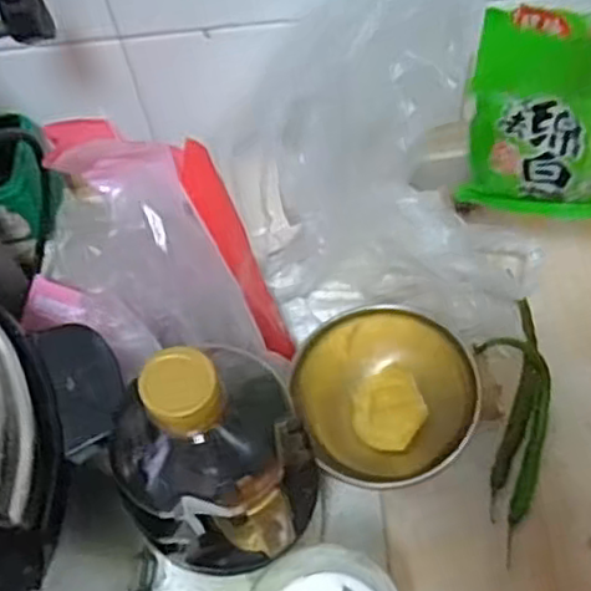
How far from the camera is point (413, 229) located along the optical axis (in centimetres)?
61.4

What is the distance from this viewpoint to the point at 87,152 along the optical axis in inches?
21.38

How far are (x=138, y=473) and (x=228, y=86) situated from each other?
337 mm

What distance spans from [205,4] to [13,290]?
234 millimetres

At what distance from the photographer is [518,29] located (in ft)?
1.405

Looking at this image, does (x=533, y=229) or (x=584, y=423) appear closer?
(x=584, y=423)

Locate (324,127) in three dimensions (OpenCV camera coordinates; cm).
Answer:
(2.1, -10.5, 54.3)

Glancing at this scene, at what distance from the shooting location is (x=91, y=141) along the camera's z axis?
0.540 meters

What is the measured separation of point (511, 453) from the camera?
1.959 ft

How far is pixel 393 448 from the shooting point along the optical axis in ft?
1.923

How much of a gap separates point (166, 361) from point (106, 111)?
1.128 feet

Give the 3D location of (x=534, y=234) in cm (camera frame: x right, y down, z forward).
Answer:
(19.9, -5.0, 67.5)

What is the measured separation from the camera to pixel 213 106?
653 mm

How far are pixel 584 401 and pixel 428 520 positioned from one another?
160 millimetres

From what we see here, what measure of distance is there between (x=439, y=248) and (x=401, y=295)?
0.053 meters

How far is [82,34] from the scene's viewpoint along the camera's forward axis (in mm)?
586

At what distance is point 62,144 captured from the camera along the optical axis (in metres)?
0.537

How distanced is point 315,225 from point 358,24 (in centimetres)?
15.0

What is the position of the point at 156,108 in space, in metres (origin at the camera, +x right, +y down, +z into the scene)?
(-0.101, -0.137, 0.655)

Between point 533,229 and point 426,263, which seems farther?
point 533,229
